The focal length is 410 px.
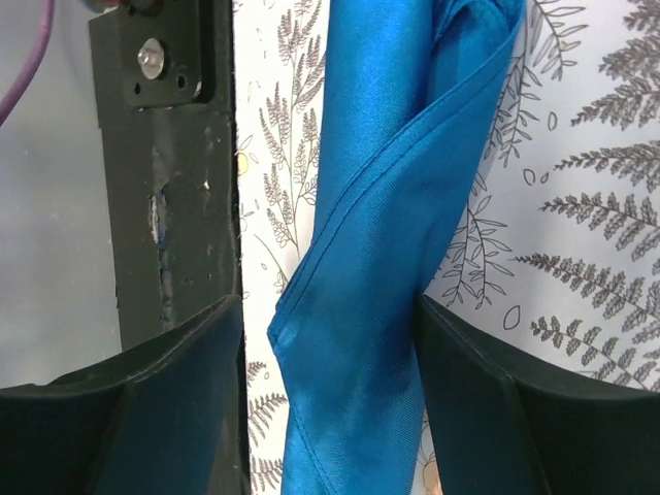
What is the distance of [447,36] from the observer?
124 millimetres

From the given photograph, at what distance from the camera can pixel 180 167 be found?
222mm

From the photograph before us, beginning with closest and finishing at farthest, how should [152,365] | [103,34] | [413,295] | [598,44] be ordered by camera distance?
[152,365], [598,44], [413,295], [103,34]

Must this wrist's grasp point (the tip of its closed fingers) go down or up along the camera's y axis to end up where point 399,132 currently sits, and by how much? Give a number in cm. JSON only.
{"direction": "up", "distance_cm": 5.4}

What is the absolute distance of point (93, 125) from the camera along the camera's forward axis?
268mm

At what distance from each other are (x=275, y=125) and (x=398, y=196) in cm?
8.1

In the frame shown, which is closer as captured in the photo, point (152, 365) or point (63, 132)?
point (152, 365)

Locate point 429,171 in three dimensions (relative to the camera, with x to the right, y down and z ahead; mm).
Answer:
(30, -24, 122)

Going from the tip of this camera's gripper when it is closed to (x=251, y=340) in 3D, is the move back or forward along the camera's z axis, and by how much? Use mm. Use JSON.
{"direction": "forward", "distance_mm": 63}

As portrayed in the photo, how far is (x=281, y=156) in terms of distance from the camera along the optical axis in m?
0.180

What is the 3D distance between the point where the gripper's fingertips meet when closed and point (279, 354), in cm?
3.6

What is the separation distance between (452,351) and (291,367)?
3.09 inches

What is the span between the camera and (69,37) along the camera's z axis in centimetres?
26.9

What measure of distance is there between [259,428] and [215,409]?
114mm

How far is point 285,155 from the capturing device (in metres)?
0.178

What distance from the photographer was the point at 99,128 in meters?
0.265

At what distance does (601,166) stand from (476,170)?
0.114ft

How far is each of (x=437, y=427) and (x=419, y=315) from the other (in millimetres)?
37

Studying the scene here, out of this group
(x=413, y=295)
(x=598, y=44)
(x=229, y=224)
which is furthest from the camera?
(x=229, y=224)

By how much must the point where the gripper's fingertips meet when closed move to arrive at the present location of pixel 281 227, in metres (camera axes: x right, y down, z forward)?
(-0.021, -0.030, 0.038)

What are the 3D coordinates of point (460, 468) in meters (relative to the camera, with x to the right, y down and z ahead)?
(0.031, 0.052, 0.097)

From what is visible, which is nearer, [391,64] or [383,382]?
[391,64]

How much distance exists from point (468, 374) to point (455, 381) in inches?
0.40

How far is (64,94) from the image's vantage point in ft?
0.935

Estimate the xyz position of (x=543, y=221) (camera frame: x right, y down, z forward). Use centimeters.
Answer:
(6.6, -1.0, 12.4)

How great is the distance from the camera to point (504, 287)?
0.441ft

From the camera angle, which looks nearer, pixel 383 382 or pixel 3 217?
pixel 383 382
